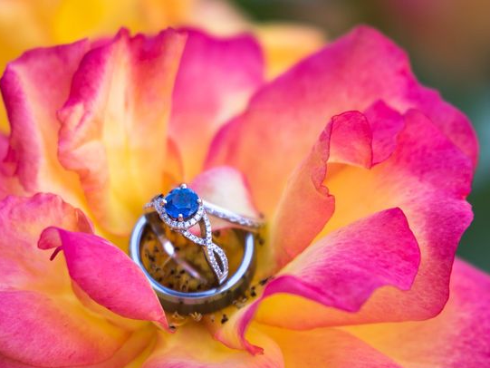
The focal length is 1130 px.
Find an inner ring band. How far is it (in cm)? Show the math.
Position in the image: (205, 295)
Edges: (132, 259), (247, 285)
Size in the image = sqrt((247 - 132)**2 + (285 - 259)**2) = 118 px
True size ~ 2.1 cm
Distance = focal length * true size / size in the image = 1130 * 2.1 / 118 = 20.1 cm
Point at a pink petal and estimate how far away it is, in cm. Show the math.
Position in the image: (321, 100)
Edges: (209, 154), (412, 76)
Size in the image = sqrt((412 - 209)**2 + (154 - 76)**2) = 217 px
True size ~ 4.1 cm
Distance = focal length * true size / size in the image = 1130 * 4.1 / 217 = 21.4 cm
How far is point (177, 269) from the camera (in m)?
0.209
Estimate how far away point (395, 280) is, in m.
0.175
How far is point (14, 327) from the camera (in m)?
0.179
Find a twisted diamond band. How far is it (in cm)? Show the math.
Position in the image: (197, 213)
Edges: (157, 195), (227, 259)
Size in the image = sqrt((227 - 157)**2 + (259 - 195)**2) = 95 px
True size ~ 1.6 cm
Distance = focal length * true size / size in the image = 1130 * 1.6 / 95 = 19.0 cm
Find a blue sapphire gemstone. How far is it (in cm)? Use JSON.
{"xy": [181, 203], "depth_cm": 19.3}
